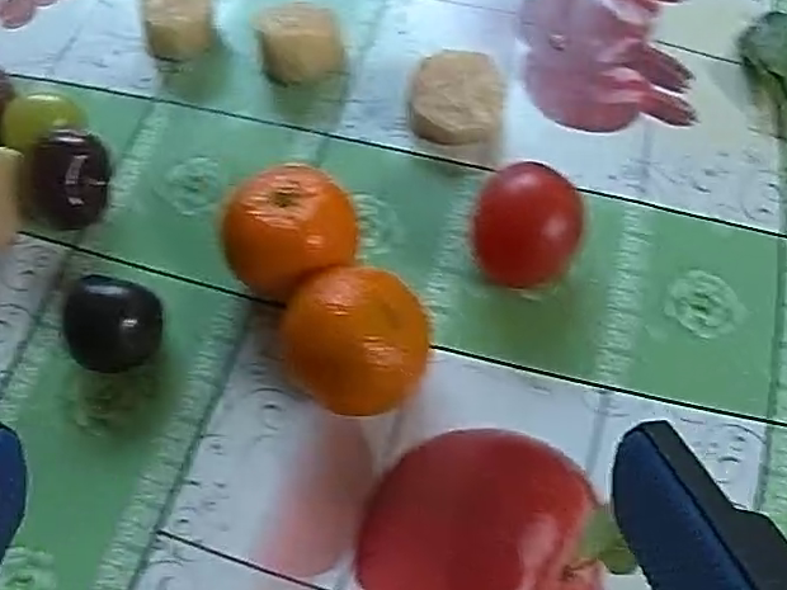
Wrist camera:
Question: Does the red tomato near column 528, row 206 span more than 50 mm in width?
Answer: No.

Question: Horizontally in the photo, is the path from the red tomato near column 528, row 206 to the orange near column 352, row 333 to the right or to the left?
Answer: Left.

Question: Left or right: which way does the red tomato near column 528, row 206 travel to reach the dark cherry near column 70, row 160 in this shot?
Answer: Left.

